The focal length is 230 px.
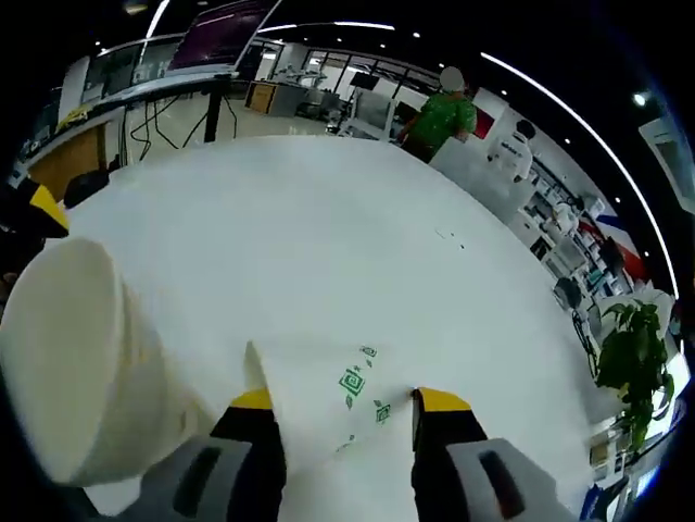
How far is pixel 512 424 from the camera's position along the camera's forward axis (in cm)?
17.2

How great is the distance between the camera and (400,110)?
3052 millimetres

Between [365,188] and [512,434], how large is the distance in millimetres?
460

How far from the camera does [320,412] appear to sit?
0.076 m

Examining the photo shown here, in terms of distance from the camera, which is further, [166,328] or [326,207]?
[326,207]

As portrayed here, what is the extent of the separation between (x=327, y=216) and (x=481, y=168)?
32.71 inches

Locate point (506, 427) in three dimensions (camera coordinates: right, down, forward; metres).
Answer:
(0.178, 0.171, 0.167)

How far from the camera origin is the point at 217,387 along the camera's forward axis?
0.121 m

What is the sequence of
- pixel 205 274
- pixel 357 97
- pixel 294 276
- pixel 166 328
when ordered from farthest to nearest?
pixel 357 97
pixel 294 276
pixel 205 274
pixel 166 328

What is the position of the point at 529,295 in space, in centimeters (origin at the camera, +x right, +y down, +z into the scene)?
(43.5, 4.6, 42.3)

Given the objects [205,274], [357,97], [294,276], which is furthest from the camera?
[357,97]

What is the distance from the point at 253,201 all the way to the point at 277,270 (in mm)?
122

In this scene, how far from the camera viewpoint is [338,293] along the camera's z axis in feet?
0.714

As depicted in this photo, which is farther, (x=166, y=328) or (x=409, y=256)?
(x=409, y=256)

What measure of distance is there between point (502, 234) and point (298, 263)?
0.738 metres

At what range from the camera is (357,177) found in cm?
44.3

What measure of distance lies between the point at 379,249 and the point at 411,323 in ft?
0.359

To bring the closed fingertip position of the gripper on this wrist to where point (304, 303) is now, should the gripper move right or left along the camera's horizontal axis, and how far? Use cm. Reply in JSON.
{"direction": "left", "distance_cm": 5.0}

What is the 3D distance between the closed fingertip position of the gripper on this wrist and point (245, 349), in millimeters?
88

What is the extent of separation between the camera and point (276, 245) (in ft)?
0.753

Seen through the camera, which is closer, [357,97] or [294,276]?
[294,276]

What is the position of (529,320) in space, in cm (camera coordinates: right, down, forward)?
(35.7, 8.8, 34.2)

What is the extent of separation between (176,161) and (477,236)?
669 millimetres

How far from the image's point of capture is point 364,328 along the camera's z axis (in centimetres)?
20.0

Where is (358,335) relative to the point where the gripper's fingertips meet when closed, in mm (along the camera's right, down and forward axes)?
(-2, -4, 66)

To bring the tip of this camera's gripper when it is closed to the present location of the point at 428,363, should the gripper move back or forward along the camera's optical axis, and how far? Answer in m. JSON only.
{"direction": "forward", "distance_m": 0.070}

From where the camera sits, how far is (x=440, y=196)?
600 millimetres
